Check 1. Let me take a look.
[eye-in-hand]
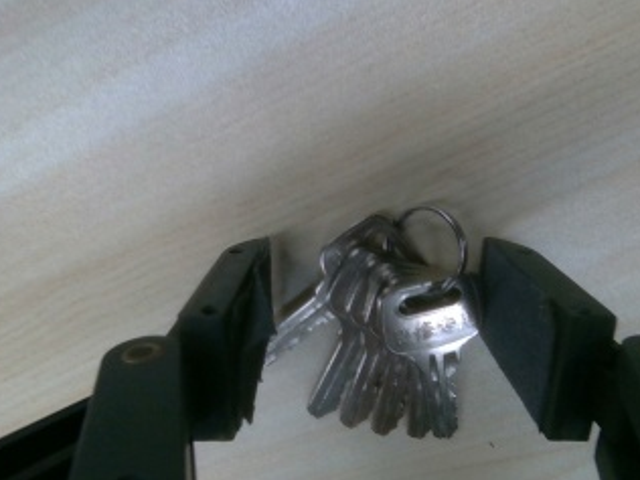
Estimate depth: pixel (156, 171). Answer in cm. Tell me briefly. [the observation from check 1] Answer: The distance from the camera to pixel (156, 171) is 10.3 cm.
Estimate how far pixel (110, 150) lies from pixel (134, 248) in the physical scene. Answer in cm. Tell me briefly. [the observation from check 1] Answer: From pixel (134, 248) to pixel (110, 150) it is 2.4 cm.
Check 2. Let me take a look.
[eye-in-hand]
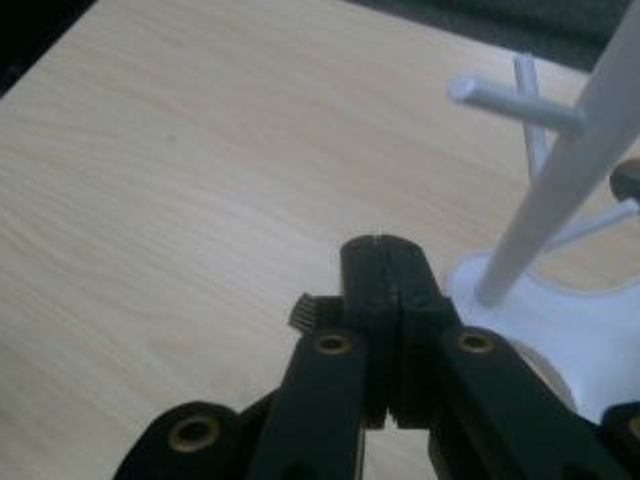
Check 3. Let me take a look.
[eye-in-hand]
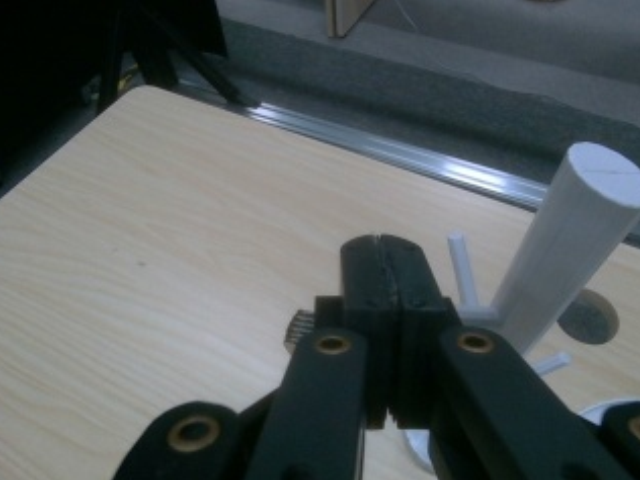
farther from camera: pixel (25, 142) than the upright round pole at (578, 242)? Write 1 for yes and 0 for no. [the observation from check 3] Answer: 1
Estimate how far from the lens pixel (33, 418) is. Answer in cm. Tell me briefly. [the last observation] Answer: Pixel (33, 418) sits 33.6 cm from the camera.
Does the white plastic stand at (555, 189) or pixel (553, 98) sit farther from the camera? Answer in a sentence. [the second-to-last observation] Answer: Looking at the white plastic stand at (555, 189) and pixel (553, 98), the one further back is pixel (553, 98).
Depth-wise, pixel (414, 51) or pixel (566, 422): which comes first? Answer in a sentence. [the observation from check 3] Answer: Measured from the camera, the closer of pixel (414, 51) and pixel (566, 422) is pixel (566, 422).
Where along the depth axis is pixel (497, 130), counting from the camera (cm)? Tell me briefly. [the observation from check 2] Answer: From the lens, pixel (497, 130) is about 34.6 cm away.
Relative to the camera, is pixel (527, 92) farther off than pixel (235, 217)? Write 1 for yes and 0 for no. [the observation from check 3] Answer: 1
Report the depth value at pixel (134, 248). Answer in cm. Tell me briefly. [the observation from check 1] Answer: The scene depth at pixel (134, 248) is 11.0 cm.
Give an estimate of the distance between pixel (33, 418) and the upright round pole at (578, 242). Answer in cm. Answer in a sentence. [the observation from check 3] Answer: The distance separating pixel (33, 418) and the upright round pole at (578, 242) is roughly 38.7 cm.
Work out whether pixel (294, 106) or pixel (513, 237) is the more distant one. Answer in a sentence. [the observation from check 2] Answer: Between pixel (294, 106) and pixel (513, 237), the object deeper in the scene is pixel (294, 106).
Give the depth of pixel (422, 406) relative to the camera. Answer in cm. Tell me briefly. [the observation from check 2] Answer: The distance from the camera to pixel (422, 406) is 8.0 cm.
